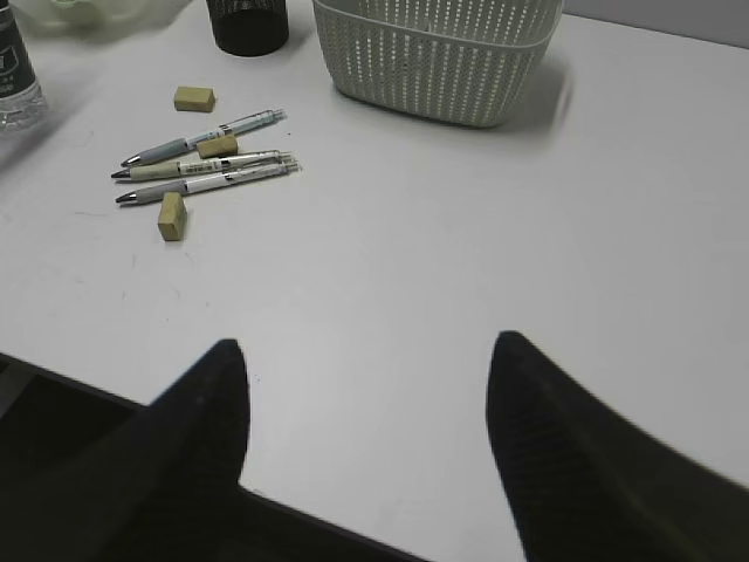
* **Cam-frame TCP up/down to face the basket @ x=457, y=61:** Up.
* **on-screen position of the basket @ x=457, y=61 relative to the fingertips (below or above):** Above.
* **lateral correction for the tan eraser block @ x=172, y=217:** Left.
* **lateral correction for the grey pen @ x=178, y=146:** Left by 15.7 centimeters.
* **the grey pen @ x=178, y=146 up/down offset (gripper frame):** Down by 4.2 centimeters.
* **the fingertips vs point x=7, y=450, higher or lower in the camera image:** Higher.
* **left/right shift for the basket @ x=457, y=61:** Right by 7.5 centimeters.
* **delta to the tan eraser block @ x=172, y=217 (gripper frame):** Left by 14.0 centimeters, down by 7.3 centimeters, forward by 29.9 centimeters.
